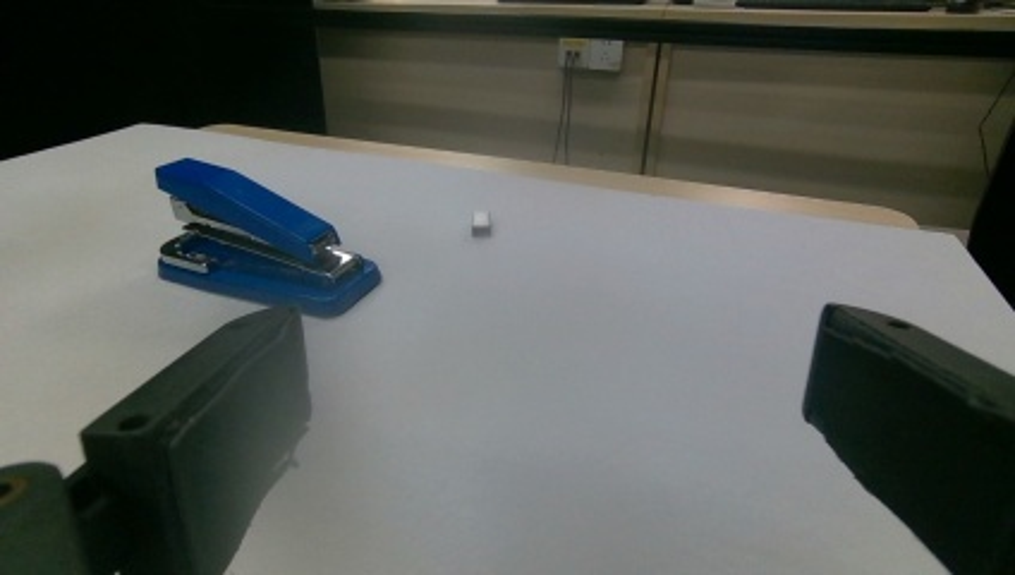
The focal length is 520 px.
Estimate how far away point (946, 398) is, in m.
0.062
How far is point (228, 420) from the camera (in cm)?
6.6
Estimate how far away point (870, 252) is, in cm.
32.8
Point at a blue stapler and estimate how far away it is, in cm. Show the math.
Position in the image: (254, 250)
Edges: (248, 299), (276, 194)
Apparent size = √((276 − 248)² + (299 − 194)²) = 109 px
Physical size ≈ 5.9 cm
Depth = focal length × physical size ÷ apparent size = 520 × 5.9 ÷ 109 = 28.1 cm
